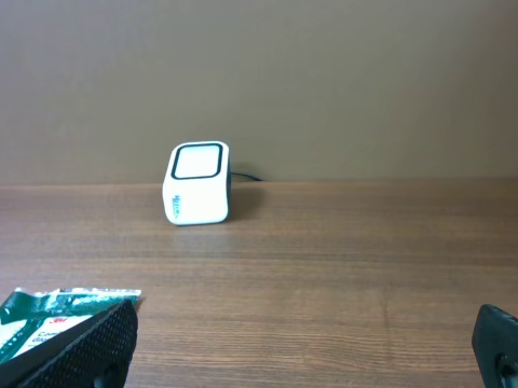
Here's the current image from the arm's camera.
Input: how far is the hand from the long green packet at the finger tips
(a) 25.3 centimetres
(b) 38.4 centimetres
(c) 11.0 centimetres
(d) 16.7 centimetres
Output: (b)
